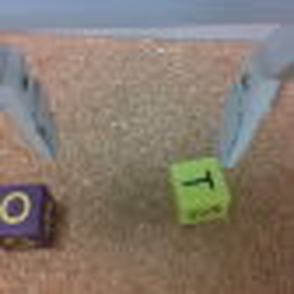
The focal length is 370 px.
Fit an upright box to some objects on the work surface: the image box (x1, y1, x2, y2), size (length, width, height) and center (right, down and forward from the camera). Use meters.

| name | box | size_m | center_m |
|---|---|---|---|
| yellow-green letter cube | [172, 158, 231, 224] | [0.037, 0.036, 0.035] | [0.036, 0.034, 0.268] |

